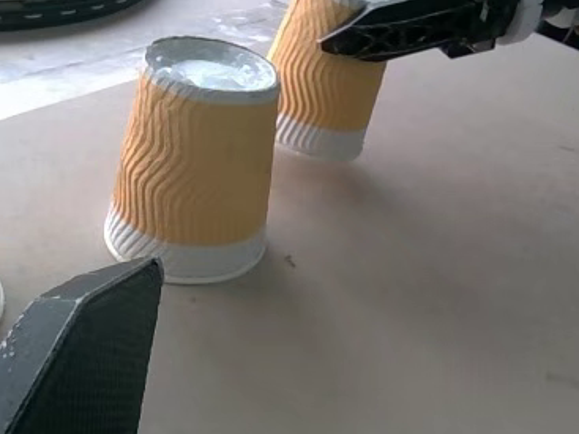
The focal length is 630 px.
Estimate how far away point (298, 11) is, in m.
0.318
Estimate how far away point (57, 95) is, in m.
0.345
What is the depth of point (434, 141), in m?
0.428
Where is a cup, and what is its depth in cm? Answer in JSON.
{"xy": [190, 201], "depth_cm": 24.4}
